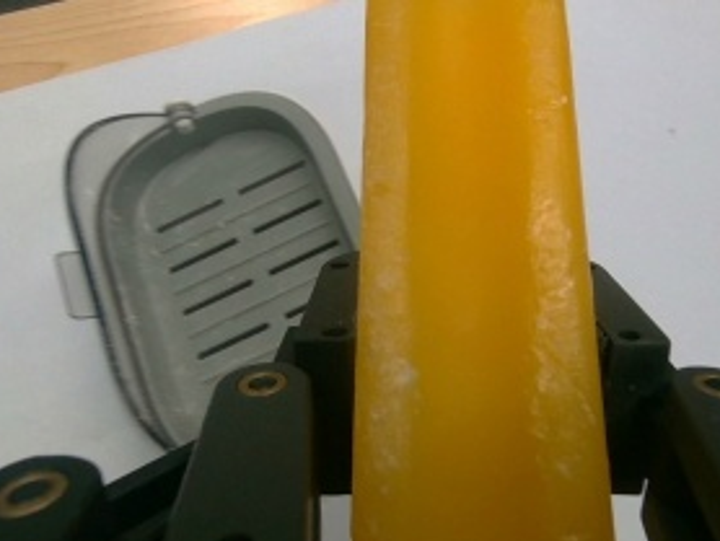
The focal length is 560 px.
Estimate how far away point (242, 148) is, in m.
0.20
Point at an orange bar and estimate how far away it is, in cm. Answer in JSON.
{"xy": [475, 322], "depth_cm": 7.5}
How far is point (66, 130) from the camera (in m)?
0.23
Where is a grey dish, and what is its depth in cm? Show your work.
Position in the image: (195, 244)
Opposite edges: (102, 321), (306, 111)
Size in the image = √((306 - 102)² + (321 - 111)²) = 293 px
Actual size ≈ 9.4 cm
Depth = focal length · actual size / size in the image = 560 · 9.4 / 293 = 18.0 cm
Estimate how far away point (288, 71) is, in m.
0.25
